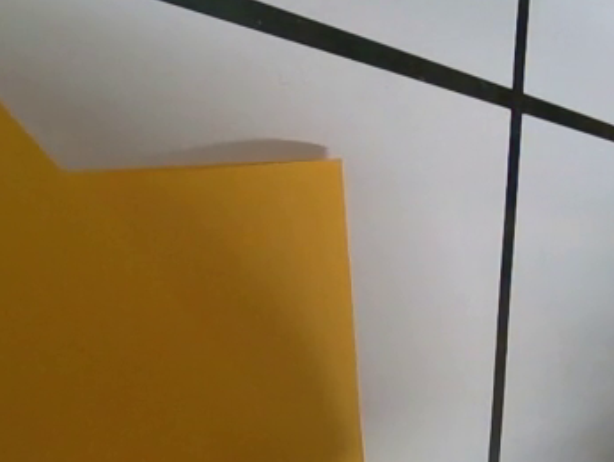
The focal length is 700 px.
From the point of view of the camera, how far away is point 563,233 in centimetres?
15.2

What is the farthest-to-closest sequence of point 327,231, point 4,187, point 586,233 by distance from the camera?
point 586,233 > point 327,231 > point 4,187

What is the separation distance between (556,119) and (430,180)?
0.146 ft

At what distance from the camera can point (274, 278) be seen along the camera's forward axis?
3.76 inches

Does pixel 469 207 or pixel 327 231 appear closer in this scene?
pixel 327 231

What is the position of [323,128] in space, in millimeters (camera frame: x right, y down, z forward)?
(3, -15, 105)

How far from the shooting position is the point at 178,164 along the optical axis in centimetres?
9.0

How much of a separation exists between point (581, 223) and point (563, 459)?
0.177 feet

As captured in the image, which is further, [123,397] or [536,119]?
[536,119]

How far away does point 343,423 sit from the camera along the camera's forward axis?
0.10 m

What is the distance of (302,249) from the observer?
0.10 m

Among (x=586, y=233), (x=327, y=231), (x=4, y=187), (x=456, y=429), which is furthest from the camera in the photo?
(x=586, y=233)

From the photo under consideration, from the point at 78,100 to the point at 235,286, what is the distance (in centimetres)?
2.9

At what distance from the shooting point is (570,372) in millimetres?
156

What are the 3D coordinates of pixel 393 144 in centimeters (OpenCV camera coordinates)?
(1.4, -1.4, 11.5)

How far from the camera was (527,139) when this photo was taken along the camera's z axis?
0.14m

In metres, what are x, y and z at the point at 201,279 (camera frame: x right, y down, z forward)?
(-0.013, 0.006, 0.088)

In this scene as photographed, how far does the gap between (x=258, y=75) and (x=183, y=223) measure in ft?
0.08

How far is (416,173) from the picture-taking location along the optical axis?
11.9 cm

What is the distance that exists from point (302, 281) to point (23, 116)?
0.136ft

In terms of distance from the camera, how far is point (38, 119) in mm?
78

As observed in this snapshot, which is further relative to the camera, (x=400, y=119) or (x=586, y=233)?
(x=586, y=233)

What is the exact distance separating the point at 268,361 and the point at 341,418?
0.057 ft
